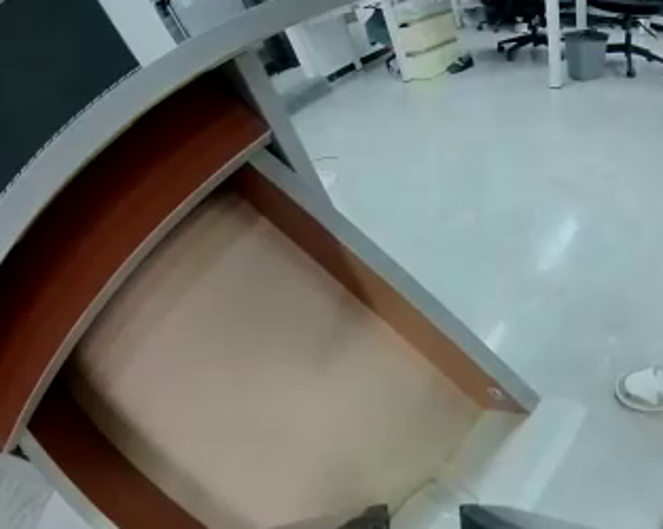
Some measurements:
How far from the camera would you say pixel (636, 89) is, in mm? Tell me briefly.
The z-distance from the camera to pixel (636, 89) is 1186 millimeters.
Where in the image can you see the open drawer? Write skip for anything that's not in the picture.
(259, 371)
